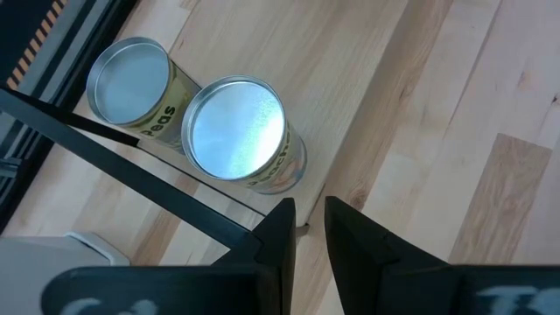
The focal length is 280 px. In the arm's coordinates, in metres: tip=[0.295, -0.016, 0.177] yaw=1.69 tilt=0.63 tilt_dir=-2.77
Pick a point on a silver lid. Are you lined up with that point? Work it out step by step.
Silver lid: pixel (234, 122)
Going straight down, the gripper lands at: (326, 225)
Error right in the image ≈ -0.050 m
Error up in the image ≈ 0.059 m
Image right, in the arm's axes = (cos(yaw), sin(yaw)) = (cos(1.69), sin(1.69)) = (-0.119, 0.993)
Image up, in the arm's axes = (-sin(yaw), cos(yaw)) = (-0.993, -0.119)
Move = error right * image right + error up * image up = -0.050 * (-0.119, 0.993) + 0.059 * (-0.993, -0.119) = (-0.053, -0.057) m
New position = tip + move = (0.295, -0.016) + (-0.053, -0.057) = (0.242, -0.073) m
Length of the move = sqrt((-0.053)^2 + (-0.057)^2) = 0.078 m
Lined up (within 0.02 m)? 0.078 >= 0.02, so no
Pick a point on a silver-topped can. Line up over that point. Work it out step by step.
Silver-topped can: pixel (141, 91)
Going straight down, the gripper lands at: (326, 225)
Error right in the image ≈ -0.120 m
Error up in the image ≈ 0.088 m
Image right, in the arm's axes = (cos(yaw), sin(yaw)) = (cos(1.69), sin(1.69)) = (-0.119, 0.993)
Image up, in the arm's axes = (-sin(yaw), cos(yaw)) = (-0.993, -0.119)
Move = error right * image right + error up * image up = -0.120 * (-0.119, 0.993) + 0.088 * (-0.993, -0.119) = (-0.073, -0.130) m
New position = tip + move = (0.295, -0.016) + (-0.073, -0.130) = (0.222, -0.146) m
Length of the move = sqrt((-0.073)^2 + (-0.130)^2) = 0.149 m
Already lined up (within 0.02 m)? 0.149 >= 0.02, so no
